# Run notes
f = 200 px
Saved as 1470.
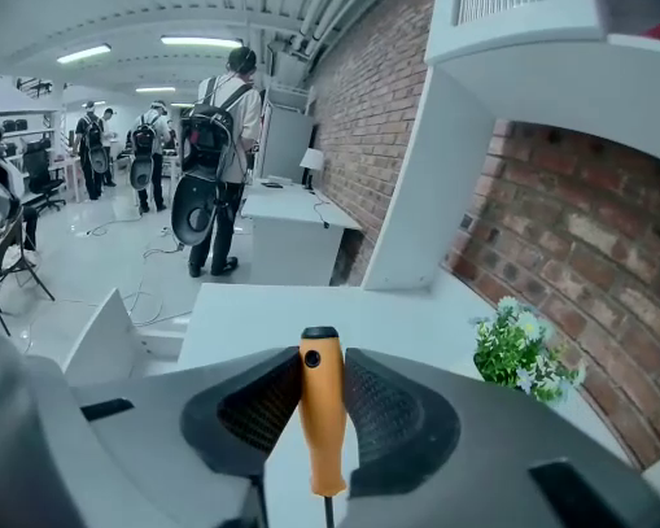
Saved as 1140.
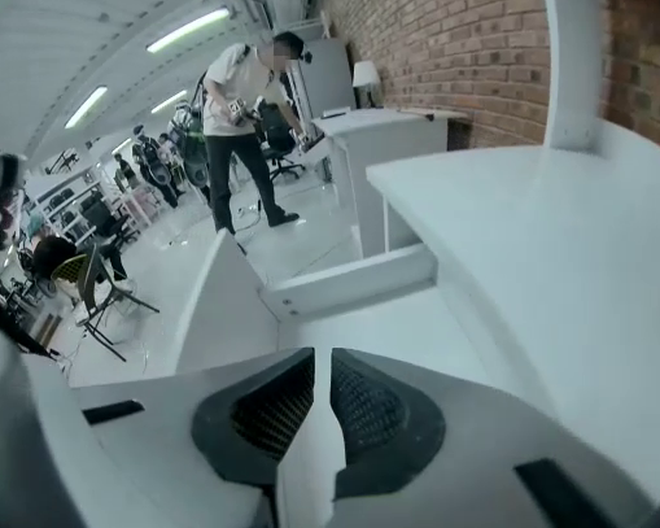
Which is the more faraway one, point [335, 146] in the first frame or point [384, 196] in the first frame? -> Point [335, 146] in the first frame is the more distant one.
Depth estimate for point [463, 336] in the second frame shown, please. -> I'd estimate 25 cm.
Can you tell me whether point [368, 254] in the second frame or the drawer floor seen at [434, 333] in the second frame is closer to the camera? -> Looks like the drawer floor seen at [434, 333] in the second frame.
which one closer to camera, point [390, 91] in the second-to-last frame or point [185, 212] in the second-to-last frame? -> I'd say point [390, 91] in the second-to-last frame.
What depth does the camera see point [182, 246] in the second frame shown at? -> I'd estimate 209 cm.
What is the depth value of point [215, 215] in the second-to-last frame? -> Close to 118 cm.
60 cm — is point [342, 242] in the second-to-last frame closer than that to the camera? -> no
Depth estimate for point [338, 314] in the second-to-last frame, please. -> Maybe 38 cm.
